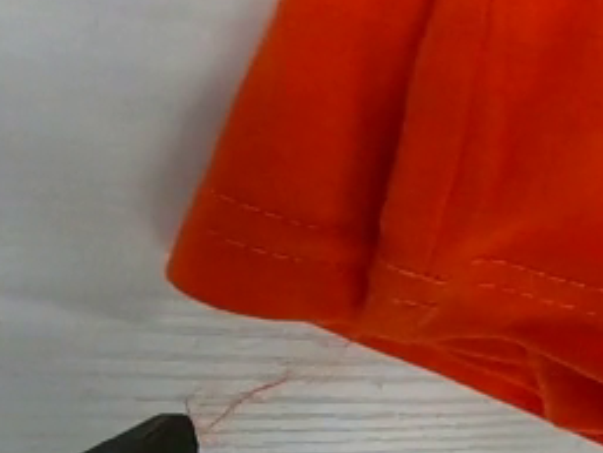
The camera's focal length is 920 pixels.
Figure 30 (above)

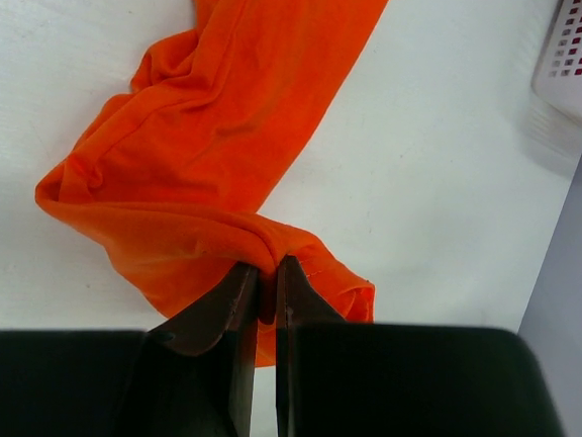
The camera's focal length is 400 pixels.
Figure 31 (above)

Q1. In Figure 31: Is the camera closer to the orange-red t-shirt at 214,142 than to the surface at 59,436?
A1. No.

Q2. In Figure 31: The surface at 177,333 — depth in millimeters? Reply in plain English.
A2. The z-distance from the camera to the surface at 177,333 is 75 mm.

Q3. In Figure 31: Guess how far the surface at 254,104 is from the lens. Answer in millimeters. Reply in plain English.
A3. The camera depth at the surface at 254,104 is 214 mm.

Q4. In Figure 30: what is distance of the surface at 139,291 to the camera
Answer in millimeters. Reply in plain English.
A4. The depth of the surface at 139,291 is 161 mm.

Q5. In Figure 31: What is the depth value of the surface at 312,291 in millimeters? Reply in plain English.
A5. The distance from the camera to the surface at 312,291 is 103 mm.

